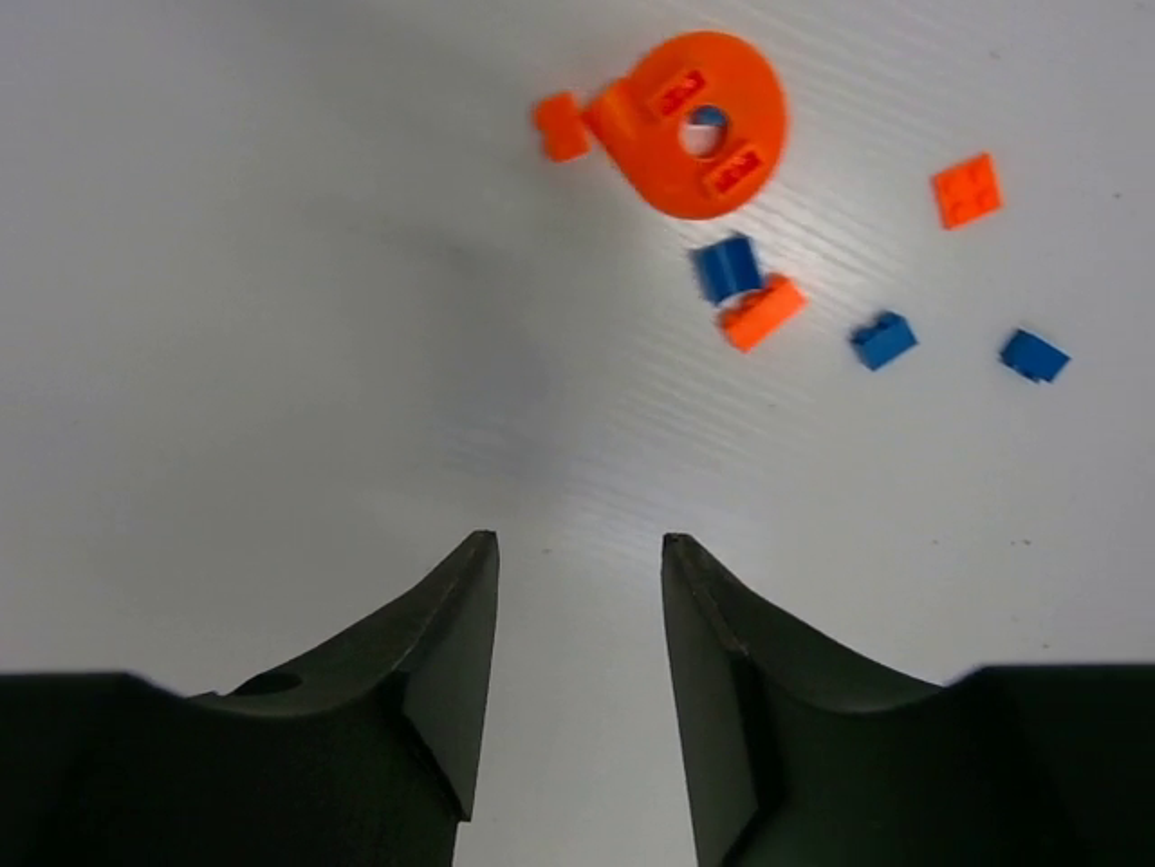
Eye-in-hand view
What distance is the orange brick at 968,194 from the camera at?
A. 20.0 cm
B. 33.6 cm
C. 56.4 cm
A. 20.0 cm
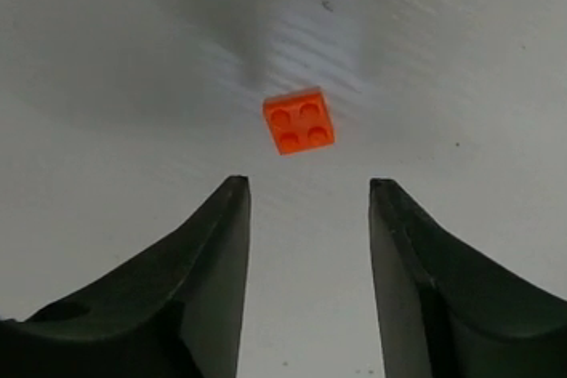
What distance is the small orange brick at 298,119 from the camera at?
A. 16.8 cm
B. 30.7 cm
A. 16.8 cm
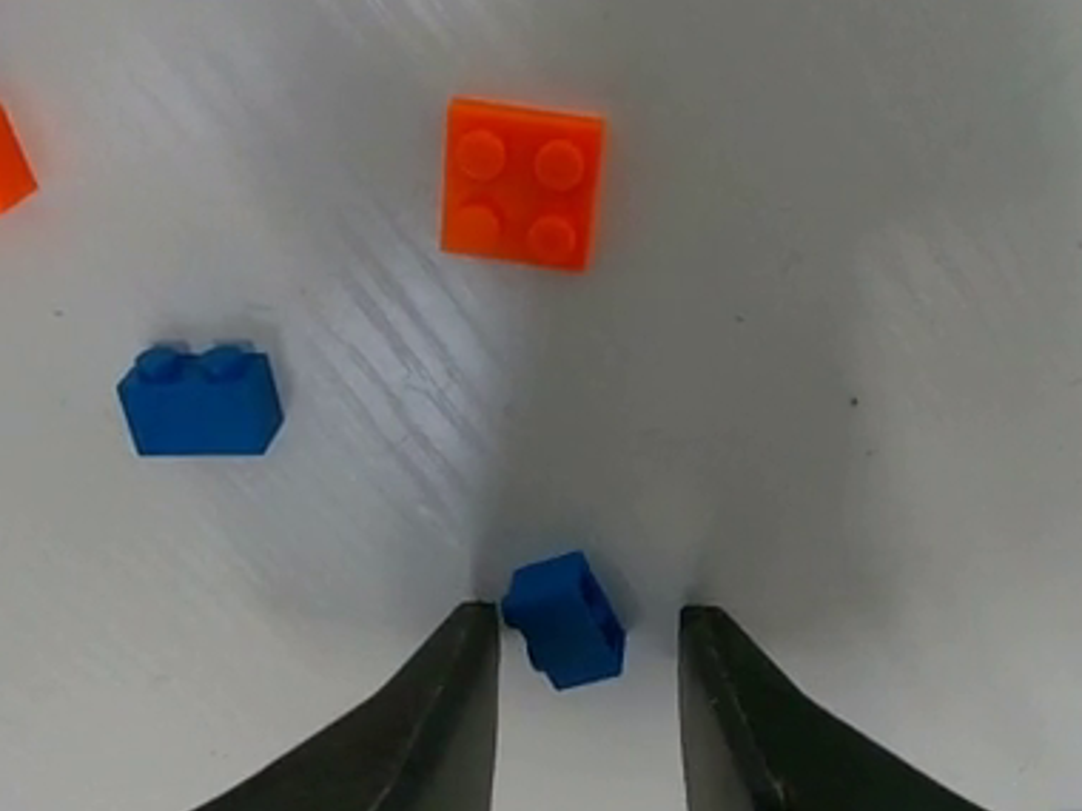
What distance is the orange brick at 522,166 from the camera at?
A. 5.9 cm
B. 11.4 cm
B. 11.4 cm
